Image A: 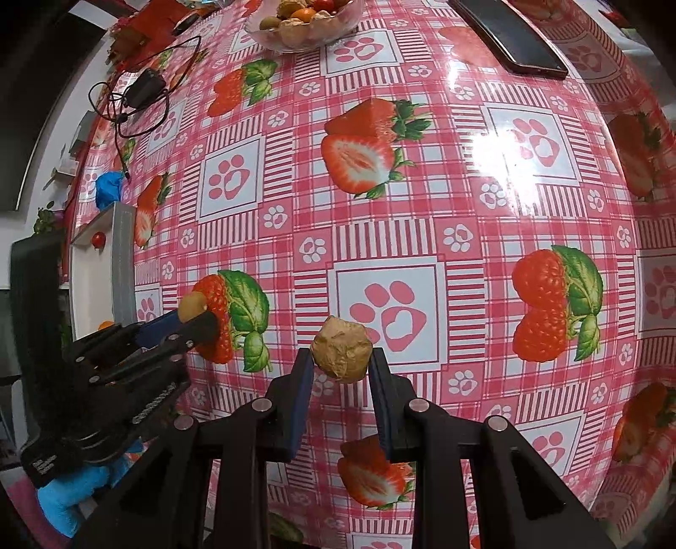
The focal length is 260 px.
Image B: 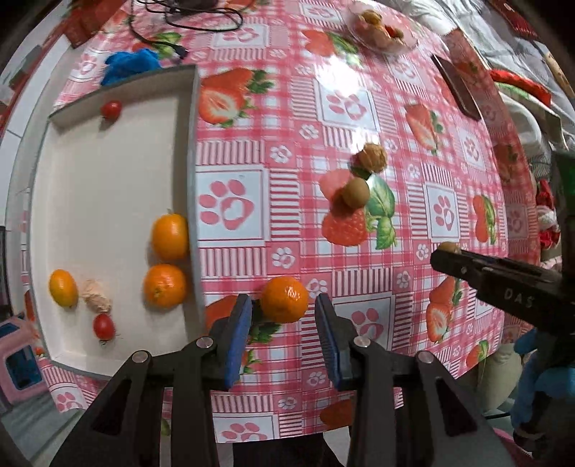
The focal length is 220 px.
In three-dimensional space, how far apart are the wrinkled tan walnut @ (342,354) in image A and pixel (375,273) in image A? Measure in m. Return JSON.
{"answer_m": 0.069}
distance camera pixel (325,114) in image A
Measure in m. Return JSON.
{"answer_m": 0.178}
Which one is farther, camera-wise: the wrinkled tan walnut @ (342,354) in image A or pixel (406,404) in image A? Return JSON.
{"answer": "wrinkled tan walnut @ (342,354) in image A"}
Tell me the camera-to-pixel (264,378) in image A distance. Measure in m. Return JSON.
{"answer_m": 0.189}
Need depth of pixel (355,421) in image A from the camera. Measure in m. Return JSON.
{"answer_m": 0.168}
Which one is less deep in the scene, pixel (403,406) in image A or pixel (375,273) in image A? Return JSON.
{"answer": "pixel (403,406) in image A"}
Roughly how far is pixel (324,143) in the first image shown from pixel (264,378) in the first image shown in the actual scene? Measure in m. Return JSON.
{"answer_m": 0.188}
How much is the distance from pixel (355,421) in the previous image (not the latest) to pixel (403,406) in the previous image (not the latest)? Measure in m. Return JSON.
{"answer_m": 0.108}
